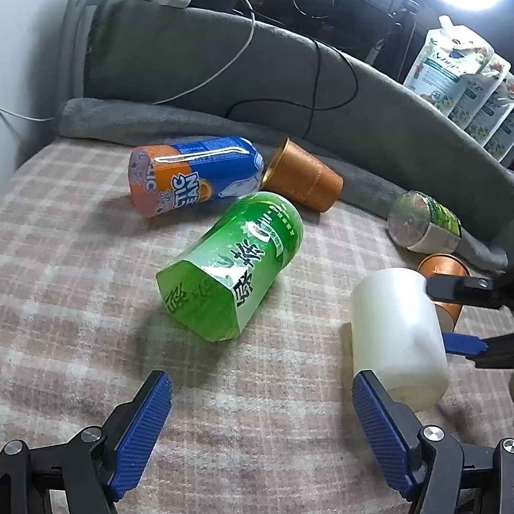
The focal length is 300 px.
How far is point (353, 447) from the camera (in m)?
0.179
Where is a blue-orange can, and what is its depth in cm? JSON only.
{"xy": [192, 174], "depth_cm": 22.7}
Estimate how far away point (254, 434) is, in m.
0.166
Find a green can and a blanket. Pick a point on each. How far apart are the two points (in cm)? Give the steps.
Green can: pixel (235, 261), depth ≈ 16.6 cm
Blanket: pixel (29, 314), depth ≈ 15.2 cm
Gap in the image plane ≈ 14.4 cm
Depth gap = 16.6 − 15.2 = 1.4 cm
Straight-line distance = √(gap in the image plane² + depth gap²) = √(14.4² + 1.4²) = 14.5 cm
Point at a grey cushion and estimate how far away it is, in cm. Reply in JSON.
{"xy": [316, 102], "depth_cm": 32.8}
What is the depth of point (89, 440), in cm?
6.8
